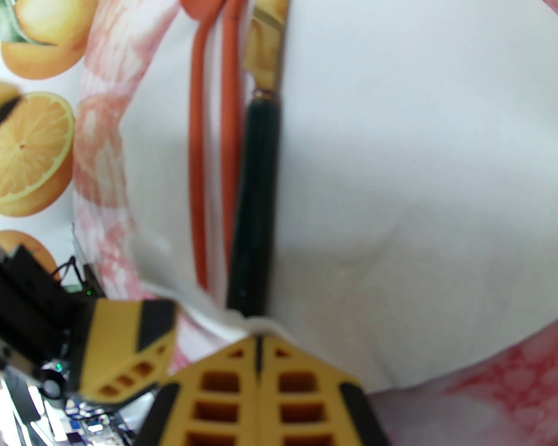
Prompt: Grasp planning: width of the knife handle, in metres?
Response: Around 0.012 m, I'd say.

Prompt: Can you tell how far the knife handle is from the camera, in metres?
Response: It's 0.090 m away.

